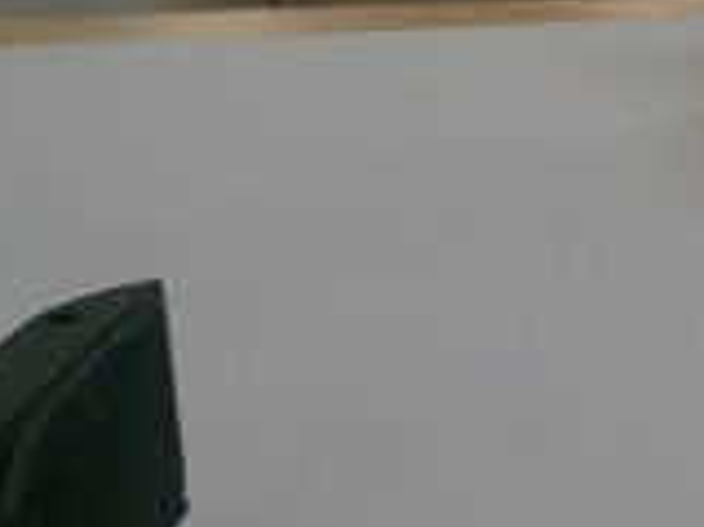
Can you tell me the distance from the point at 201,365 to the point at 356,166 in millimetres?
121

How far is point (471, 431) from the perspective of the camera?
217 millimetres

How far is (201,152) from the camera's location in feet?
1.12

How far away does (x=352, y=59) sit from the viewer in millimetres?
425

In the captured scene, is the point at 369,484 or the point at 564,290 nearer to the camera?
the point at 369,484

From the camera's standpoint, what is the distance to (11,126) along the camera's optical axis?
0.35 m

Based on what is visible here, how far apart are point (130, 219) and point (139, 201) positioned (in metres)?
0.01

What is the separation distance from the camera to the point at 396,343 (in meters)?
0.25

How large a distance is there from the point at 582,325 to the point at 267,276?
88mm

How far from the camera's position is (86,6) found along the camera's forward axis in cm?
270.2

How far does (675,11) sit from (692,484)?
0.45 metres

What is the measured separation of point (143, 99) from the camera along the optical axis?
380 mm

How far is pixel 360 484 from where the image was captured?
20.2 centimetres

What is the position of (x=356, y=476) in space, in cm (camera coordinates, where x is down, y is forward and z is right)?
(4.5, 20.5, 0.1)

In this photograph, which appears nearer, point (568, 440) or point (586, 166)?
point (568, 440)

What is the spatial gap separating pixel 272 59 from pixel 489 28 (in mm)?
115

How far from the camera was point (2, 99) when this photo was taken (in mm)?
375

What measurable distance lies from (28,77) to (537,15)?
0.29m

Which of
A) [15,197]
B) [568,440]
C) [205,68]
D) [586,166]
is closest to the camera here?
[568,440]

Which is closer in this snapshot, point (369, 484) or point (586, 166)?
point (369, 484)

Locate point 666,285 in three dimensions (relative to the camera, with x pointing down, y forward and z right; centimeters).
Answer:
(0.6, 27.3, 9.3)

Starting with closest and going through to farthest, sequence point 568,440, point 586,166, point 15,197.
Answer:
point 568,440 < point 15,197 < point 586,166

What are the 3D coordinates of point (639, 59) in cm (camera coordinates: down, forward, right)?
(-9.6, 44.2, 13.5)
